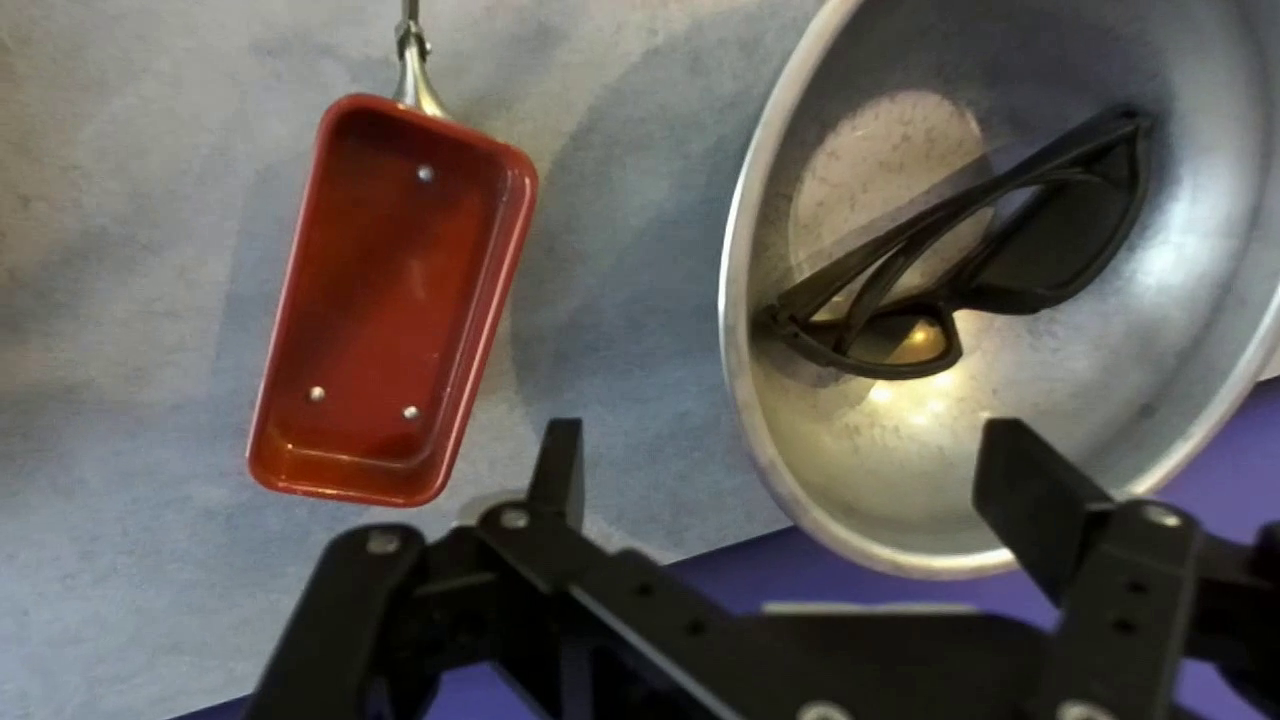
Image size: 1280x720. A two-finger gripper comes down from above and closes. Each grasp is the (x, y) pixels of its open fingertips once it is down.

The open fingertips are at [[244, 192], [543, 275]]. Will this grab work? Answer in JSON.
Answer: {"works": true}

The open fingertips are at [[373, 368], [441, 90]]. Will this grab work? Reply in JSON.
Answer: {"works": false, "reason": "slips"}

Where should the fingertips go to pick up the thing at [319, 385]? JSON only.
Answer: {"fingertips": [[247, 255], [515, 323]]}

